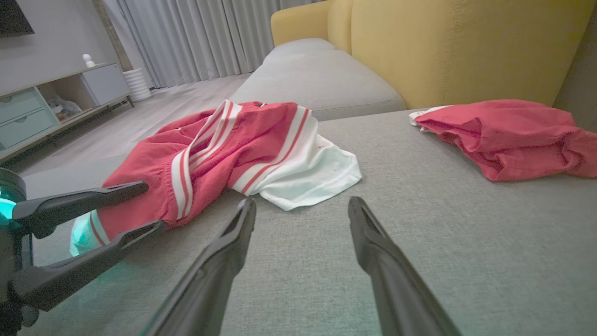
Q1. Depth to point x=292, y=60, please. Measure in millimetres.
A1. ~1131 millimetres

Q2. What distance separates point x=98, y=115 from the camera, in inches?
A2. ~102.6 inches

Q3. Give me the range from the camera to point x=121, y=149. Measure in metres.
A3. ~1.589 metres

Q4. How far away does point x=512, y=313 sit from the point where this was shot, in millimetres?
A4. ~132 millimetres

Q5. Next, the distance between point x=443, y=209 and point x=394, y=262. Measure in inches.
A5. ~6.3 inches

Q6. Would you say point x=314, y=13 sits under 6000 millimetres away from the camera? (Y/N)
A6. Y

